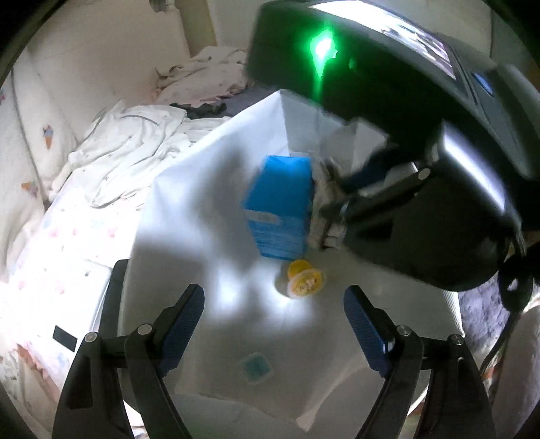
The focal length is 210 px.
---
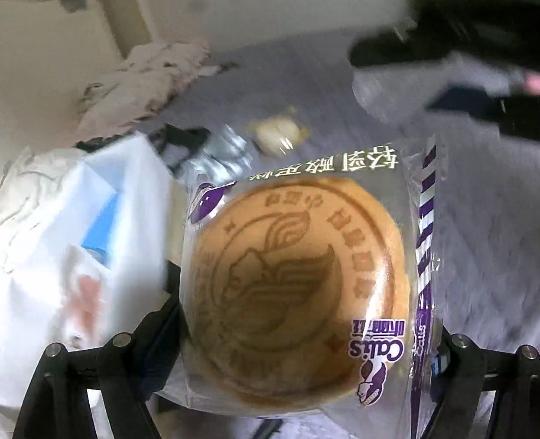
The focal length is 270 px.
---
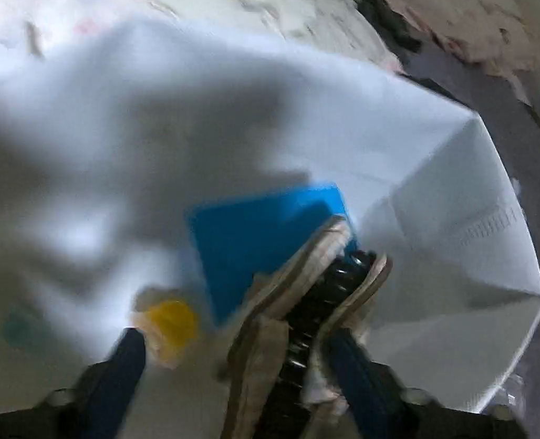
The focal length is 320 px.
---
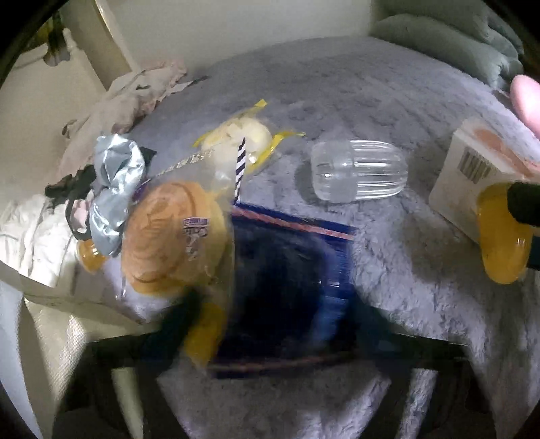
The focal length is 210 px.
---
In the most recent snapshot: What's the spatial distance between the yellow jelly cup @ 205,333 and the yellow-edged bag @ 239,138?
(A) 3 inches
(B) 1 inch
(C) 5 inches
C
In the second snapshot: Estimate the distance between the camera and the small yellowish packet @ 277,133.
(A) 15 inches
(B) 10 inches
A
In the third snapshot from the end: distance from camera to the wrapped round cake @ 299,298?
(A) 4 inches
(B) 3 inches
B
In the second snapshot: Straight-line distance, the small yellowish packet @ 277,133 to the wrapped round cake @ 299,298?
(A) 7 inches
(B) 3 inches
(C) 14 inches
C
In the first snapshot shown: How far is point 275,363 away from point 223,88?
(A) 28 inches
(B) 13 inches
A
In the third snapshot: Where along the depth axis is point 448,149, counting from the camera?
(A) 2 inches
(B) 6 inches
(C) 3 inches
B
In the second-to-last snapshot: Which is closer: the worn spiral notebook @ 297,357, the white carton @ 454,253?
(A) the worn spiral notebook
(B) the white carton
A
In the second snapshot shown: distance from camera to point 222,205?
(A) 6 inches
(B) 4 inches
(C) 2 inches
B
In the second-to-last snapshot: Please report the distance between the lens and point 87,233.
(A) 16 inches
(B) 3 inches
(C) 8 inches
C
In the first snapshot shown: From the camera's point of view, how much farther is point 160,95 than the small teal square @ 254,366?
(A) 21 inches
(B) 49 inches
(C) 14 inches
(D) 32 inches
C
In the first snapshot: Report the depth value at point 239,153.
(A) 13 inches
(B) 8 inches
B
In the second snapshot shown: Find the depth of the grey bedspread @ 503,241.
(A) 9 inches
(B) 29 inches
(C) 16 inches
A
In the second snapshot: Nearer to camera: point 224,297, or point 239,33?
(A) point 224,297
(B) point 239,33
A
